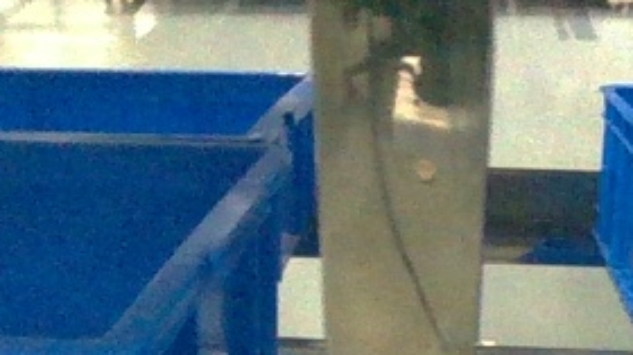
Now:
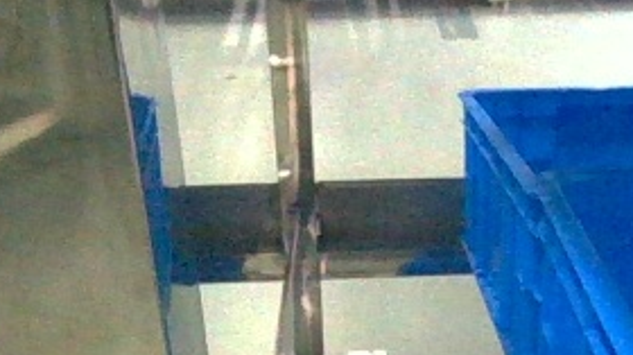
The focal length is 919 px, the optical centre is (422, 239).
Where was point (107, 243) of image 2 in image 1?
[448, 161]
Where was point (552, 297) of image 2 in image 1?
out of view
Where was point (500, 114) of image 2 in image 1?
out of view
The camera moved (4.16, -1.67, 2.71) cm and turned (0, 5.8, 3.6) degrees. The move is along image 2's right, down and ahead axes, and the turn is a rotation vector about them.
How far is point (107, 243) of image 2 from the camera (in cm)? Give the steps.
In image 1: (448, 161)
Lens distortion: small
Without the rotation = (448, 161) rotated by (0, -5.8, -3.6) degrees = (350, 162)
Shift in x = 350 − 107 = 243 px
Pixels from centre = 350 − 422 = -72 px
Depth = (focal length × move right − pixels from centre × move ahead) / shift = (919 × 4.16 − (-72) × 2.71) / 243 = (3823.04 − (-195.12)) / 243 = 4018.16 / 243 = 16.5 cm
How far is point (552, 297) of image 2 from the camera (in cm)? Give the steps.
In image 1: out of view, so can't triangulate
Estimated depth ≈ 51.7 cm
